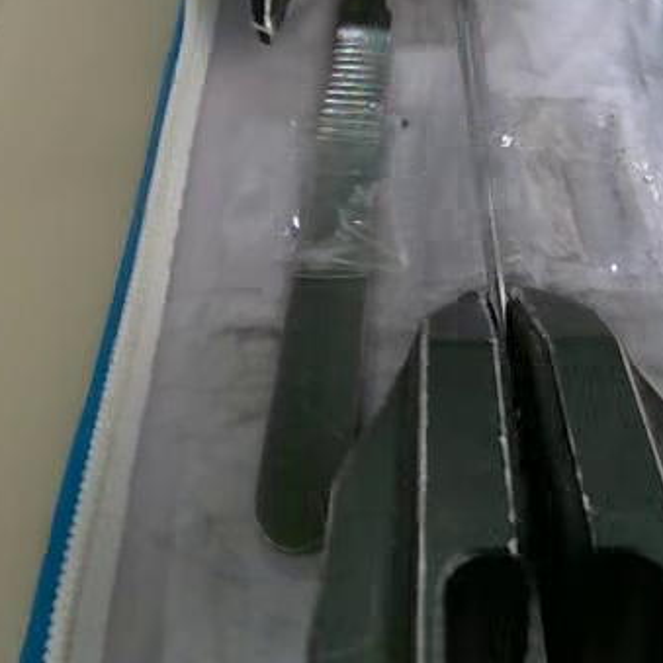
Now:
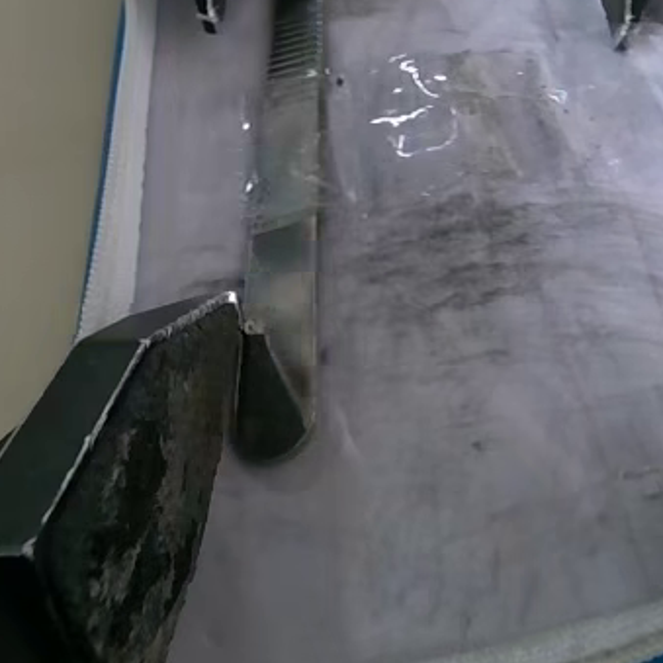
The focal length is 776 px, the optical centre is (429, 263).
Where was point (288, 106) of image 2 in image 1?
[344, 145]
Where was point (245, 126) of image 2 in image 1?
[295, 156]
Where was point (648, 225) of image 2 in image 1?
out of view
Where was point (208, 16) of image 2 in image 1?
[264, 27]
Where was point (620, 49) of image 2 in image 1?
out of view
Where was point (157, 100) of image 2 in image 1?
[205, 121]
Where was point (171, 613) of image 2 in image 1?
on the gripper
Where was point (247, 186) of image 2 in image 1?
[290, 229]
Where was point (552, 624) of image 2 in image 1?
out of view
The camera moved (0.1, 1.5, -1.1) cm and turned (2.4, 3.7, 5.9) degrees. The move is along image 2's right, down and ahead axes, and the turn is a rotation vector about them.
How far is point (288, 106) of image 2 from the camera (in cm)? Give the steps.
Same point in image 1: (344, 145)
Lens distortion: small
With the camera's turn undone = (344, 145) rotated by (-2.4, -3.7, -5.9) degrees = (283, 189)
Shift in y = 189 - 106 = 83 px
Pixels from centre = 189 - 263 = -74 px
Depth = (focal length × move down - pixels from centre × move ahead) / shift = (776 × 1.5 - (-74) × (-1.1)) / 83 = (1164 - 81.4) / 83 = 1082.6 / 83 = 13.0 cm
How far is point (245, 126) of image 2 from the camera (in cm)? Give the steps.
Same point in image 1: (295, 156)
Lens distortion: small
With the camera's turn undone = (295, 156) rotated by (-2.4, -3.7, -5.9) degrees = (235, 205)
Shift in y = 205 - 126 = 79 px
Pixels from centre = 205 - 263 = -58 px
Depth = (focal length × move down - pixels from centre × move ahead) / shift = (776 × 1.5 - (-58) × (-1.1)) / 79 = (1164 - 63.8) / 79 = 1100.2 / 79 = 13.9 cm
